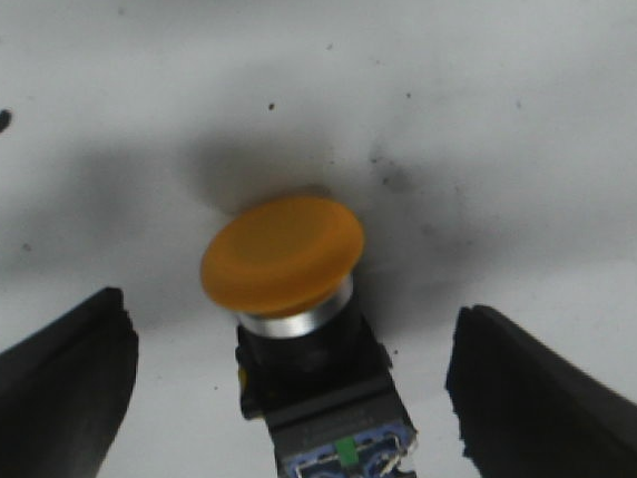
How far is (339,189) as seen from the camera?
0.443 feet

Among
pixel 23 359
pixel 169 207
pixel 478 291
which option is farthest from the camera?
pixel 478 291

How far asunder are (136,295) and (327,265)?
2.06 inches

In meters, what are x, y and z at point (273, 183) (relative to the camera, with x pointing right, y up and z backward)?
(-0.011, 0.013, -0.131)

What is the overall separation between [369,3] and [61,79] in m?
0.068

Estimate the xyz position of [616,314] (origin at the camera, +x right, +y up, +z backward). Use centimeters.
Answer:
(8.8, -2.2, -16.5)

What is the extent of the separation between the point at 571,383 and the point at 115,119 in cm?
10.1

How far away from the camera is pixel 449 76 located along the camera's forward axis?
0.418 feet

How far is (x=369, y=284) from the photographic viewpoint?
5.82 inches

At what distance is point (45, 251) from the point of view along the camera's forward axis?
0.424ft

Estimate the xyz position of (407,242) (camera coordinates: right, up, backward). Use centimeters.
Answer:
(2.3, -0.1, -14.4)

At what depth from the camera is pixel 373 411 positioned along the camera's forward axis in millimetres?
131

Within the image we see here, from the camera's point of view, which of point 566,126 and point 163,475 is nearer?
point 566,126

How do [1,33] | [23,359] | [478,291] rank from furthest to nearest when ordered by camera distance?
1. [478,291]
2. [1,33]
3. [23,359]

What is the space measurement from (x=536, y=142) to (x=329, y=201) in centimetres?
5.5

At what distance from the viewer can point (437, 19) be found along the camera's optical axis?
12.2 centimetres

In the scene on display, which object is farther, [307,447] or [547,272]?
[547,272]

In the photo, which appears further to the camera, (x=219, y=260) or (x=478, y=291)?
(x=478, y=291)

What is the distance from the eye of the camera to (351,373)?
0.427 feet

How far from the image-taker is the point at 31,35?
0.110 m

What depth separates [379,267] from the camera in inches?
5.75

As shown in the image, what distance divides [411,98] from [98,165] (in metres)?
0.074

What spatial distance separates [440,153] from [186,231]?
6.5 cm
